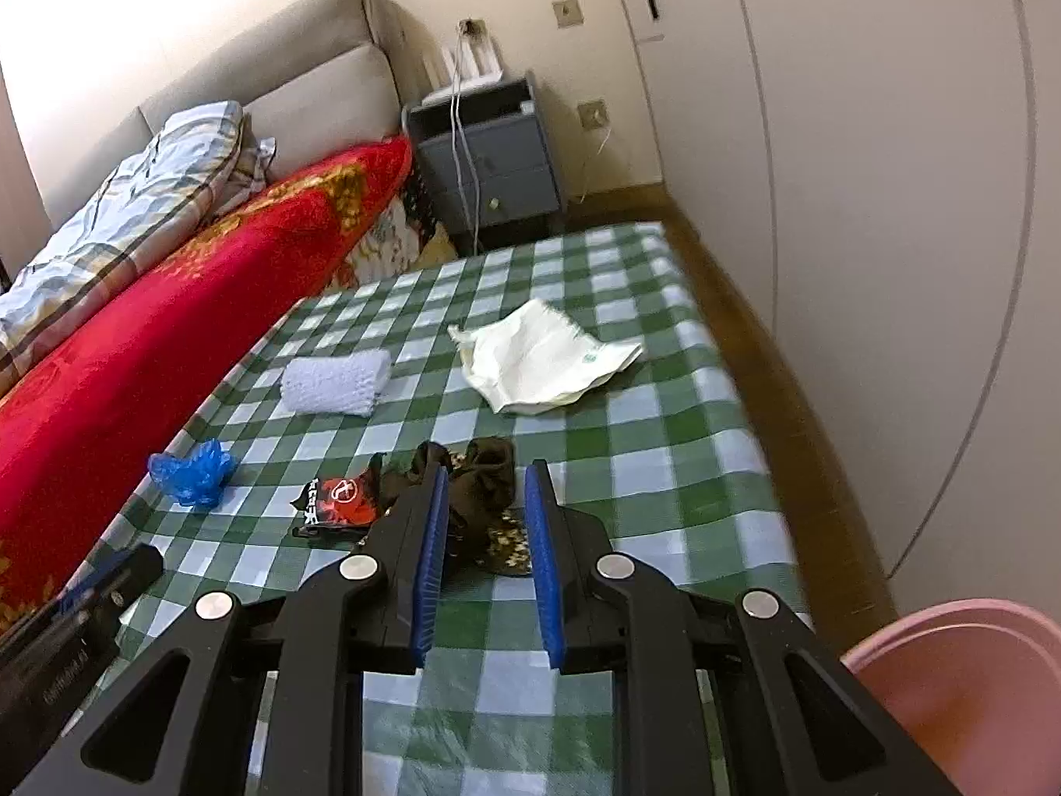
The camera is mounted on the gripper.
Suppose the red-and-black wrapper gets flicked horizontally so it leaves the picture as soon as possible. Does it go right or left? left
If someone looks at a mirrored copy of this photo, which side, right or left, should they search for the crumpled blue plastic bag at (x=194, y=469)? right
